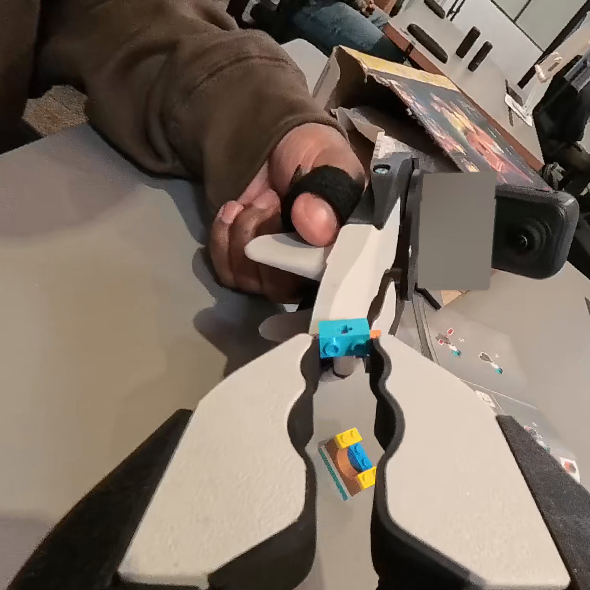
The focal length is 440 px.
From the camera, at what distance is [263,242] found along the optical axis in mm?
197

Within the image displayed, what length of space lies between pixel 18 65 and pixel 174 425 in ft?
0.897

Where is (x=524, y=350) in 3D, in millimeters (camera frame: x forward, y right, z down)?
(433, 245, 62)

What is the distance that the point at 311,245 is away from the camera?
0.627 feet

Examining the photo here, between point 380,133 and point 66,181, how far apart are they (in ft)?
1.017

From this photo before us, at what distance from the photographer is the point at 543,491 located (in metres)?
0.068

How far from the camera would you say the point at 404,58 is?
5.861 feet

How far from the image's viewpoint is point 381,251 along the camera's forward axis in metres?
0.180

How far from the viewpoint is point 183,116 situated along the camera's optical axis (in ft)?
0.979

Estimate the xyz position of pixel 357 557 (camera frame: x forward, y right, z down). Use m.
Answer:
(0.202, 0.032, 0.136)

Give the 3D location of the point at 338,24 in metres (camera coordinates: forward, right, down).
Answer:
(1.849, 0.190, -0.992)

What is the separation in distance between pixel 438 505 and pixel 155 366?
18.6 centimetres

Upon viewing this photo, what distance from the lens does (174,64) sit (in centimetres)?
29.9

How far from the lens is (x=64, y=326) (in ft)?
0.727

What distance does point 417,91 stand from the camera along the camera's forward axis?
517 mm
